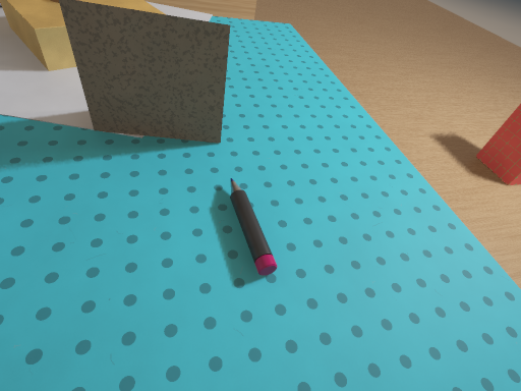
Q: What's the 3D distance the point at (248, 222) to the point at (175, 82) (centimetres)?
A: 15
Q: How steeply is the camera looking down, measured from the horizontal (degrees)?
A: 45
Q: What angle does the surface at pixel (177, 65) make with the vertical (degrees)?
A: 0
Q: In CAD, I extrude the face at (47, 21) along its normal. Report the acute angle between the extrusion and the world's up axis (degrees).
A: 0
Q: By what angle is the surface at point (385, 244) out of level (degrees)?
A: 0
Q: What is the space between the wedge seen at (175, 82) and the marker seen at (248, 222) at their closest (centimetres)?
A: 6
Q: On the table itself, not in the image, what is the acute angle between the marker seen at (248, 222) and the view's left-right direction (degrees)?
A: 70
